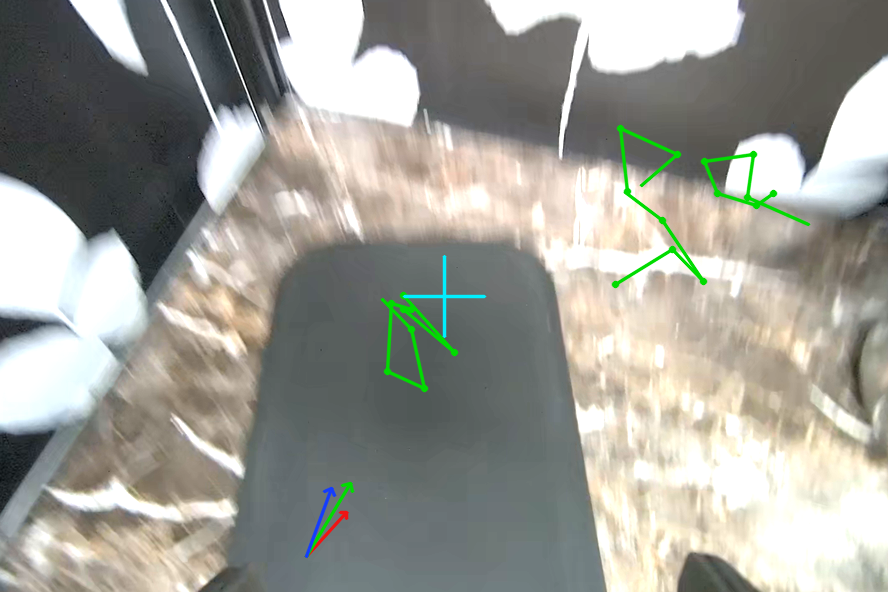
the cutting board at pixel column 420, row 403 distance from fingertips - 18.1 cm
